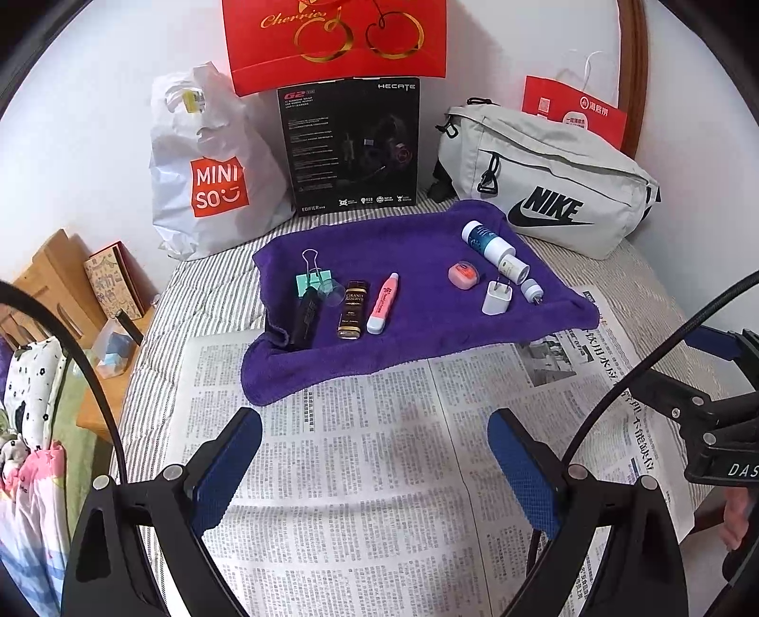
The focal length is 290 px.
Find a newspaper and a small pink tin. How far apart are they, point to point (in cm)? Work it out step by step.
Newspaper: pixel (370, 475), depth ~ 20.8 cm
Small pink tin: pixel (464, 275), depth ~ 32.2 cm
Offset in the image plane ~ 20.5 cm
Depth offset = 32.2 - 20.8 = 11.4 cm
Total distance = sqrt(offset in the image plane**2 + depth offset**2) = sqrt(20.5**2 + 11.4**2) = 23.5 cm
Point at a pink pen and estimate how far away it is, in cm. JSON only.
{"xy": [383, 304], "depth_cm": 30.6}
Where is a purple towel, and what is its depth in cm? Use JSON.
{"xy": [418, 247], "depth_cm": 39.0}
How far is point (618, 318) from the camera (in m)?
0.30
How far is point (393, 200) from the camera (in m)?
0.47
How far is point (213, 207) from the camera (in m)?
0.34
